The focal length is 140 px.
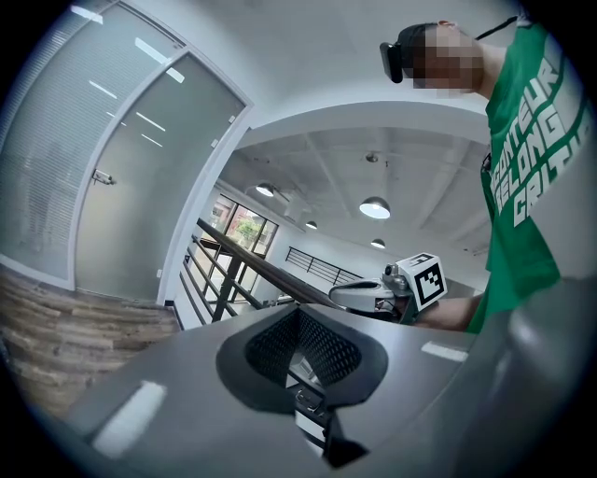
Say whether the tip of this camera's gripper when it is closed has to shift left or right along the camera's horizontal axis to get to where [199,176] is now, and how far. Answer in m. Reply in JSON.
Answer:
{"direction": "left", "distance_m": 0.928}

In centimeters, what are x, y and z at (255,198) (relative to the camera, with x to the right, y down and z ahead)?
(-157.9, -140.7, 495.0)

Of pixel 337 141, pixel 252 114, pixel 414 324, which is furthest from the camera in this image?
pixel 337 141

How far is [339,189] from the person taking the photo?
13.839 feet

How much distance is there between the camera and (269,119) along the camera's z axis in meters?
1.19

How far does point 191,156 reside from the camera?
0.99m

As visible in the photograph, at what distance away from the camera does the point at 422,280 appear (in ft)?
0.56

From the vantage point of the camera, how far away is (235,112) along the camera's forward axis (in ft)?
3.66

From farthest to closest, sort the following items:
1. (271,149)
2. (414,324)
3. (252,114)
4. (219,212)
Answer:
1. (219,212)
2. (271,149)
3. (252,114)
4. (414,324)

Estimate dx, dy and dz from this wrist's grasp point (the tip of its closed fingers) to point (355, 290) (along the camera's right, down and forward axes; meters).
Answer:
(0.089, 0.038, 0.109)

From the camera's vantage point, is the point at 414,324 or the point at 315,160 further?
the point at 315,160

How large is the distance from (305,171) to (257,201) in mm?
2053

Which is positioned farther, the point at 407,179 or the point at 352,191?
the point at 352,191

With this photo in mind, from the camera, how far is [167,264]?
1.05 metres

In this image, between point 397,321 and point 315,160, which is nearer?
point 397,321

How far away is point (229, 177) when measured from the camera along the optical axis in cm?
402.8

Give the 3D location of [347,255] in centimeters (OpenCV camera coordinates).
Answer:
(221.1, 83.8, 610.6)

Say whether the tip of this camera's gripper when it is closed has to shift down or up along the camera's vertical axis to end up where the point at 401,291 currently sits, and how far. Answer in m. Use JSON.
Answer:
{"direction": "down", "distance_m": 0.034}

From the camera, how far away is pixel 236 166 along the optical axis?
4.08 metres

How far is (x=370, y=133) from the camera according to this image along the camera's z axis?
2123 mm

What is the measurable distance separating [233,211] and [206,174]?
4191 mm

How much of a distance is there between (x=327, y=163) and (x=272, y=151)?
159.4 centimetres

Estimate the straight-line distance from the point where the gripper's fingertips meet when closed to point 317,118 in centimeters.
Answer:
130.9

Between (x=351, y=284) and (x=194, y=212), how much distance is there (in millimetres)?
1430

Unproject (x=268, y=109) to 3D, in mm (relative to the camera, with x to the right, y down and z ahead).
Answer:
(-358, -1517, 1325)

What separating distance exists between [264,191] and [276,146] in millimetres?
1278

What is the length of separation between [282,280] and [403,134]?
306.3cm
